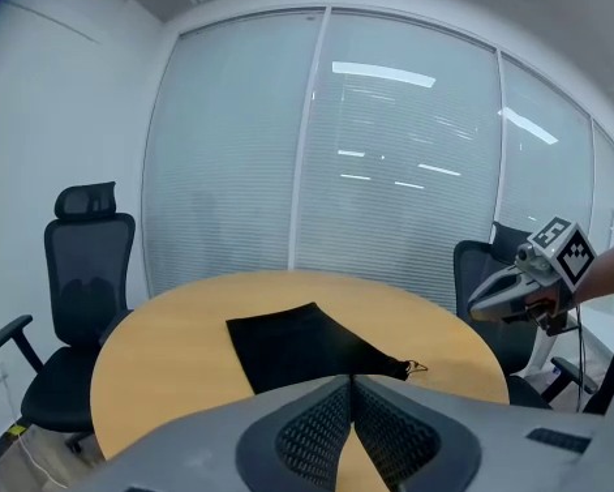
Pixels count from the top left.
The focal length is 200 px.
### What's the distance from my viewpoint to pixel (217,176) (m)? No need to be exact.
1.06 meters.

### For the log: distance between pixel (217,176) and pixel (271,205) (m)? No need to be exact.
0.36 meters.

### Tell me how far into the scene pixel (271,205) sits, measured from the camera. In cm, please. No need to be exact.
102 centimeters.

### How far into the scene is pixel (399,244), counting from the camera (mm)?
919 millimeters.

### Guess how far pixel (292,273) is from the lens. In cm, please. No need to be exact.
93 centimeters.

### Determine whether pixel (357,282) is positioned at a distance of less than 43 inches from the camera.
Yes.

